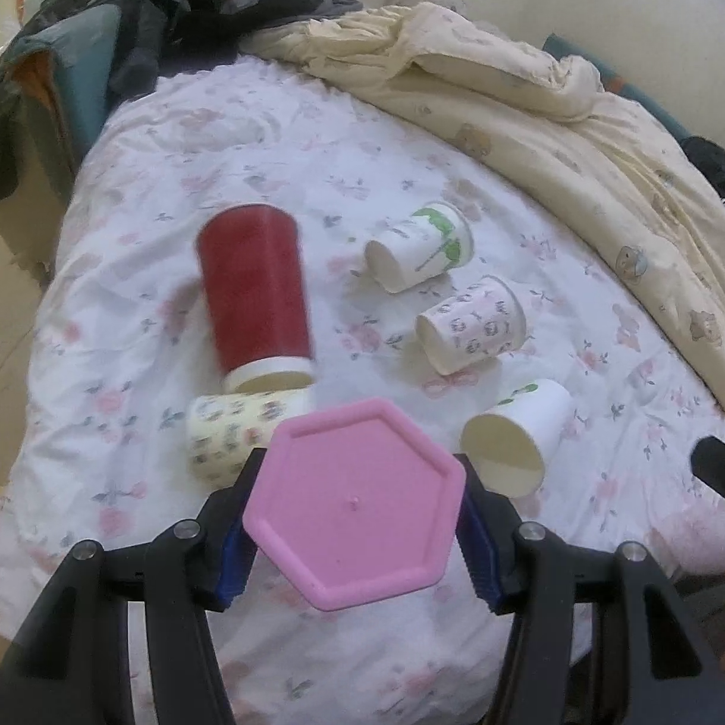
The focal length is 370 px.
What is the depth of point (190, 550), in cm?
6.9
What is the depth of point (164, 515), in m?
0.20
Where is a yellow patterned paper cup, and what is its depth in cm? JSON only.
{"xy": [238, 432], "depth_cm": 18.4}
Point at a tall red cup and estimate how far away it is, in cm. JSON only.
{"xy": [256, 295], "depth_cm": 21.8}
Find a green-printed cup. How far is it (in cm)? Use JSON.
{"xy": [422, 247], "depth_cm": 28.7}
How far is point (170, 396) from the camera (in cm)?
23.7
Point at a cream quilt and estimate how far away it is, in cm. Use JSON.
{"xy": [565, 122], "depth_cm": 50.6}
